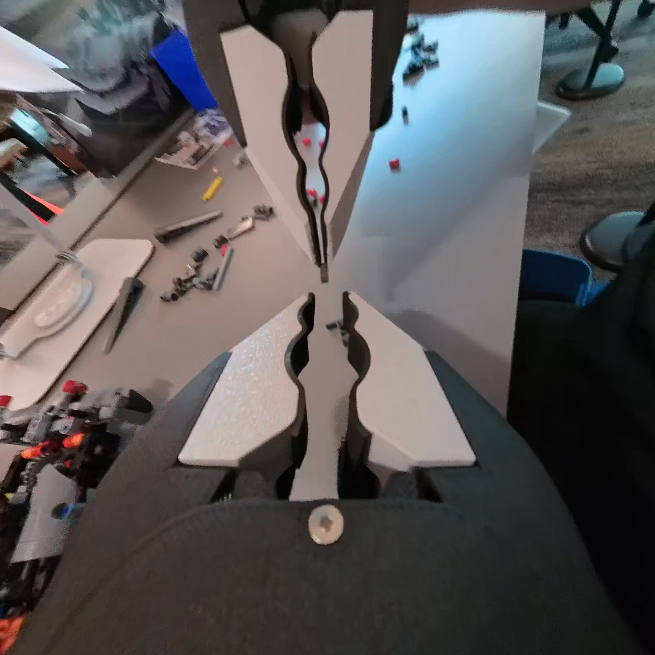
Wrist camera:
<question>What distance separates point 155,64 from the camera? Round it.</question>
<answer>Maybe 54 centimeters.</answer>
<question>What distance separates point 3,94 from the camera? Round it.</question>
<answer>Maybe 27 centimeters.</answer>
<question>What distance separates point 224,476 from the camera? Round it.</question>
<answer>Maybe 6 centimeters.</answer>
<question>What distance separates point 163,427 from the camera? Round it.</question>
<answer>Maybe 7 centimeters.</answer>
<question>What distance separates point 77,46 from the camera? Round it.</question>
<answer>Maybe 45 centimeters.</answer>
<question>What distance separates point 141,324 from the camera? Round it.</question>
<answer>Maybe 29 centimeters.</answer>
